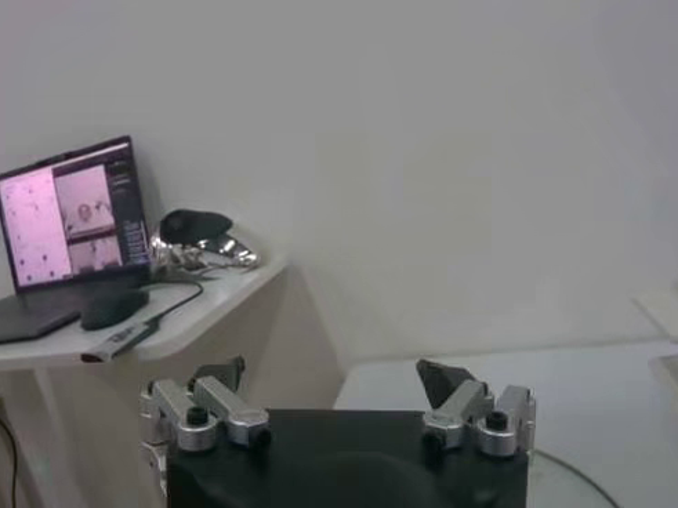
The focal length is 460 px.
| lens-to-spot at pixel column 396, row 322 distance | 747 millimetres |
| lens-to-spot at pixel column 514, row 372 distance | 651 millimetres |
| lens-to-spot at pixel column 474, row 348 distance | 724 millimetres |
| lens-to-spot at pixel column 60, row 83 distance | 807 millimetres |
| lens-to-spot at pixel column 274, row 39 distance | 698 millimetres |
| lens-to-spot at pixel column 445, row 163 distance | 678 millimetres |
| the spot at pixel column 133, row 73 camera distance | 768 millimetres |
| straight-line distance the spot at pixel column 274, row 39 to the spot at pixel column 396, row 322 | 484 millimetres |
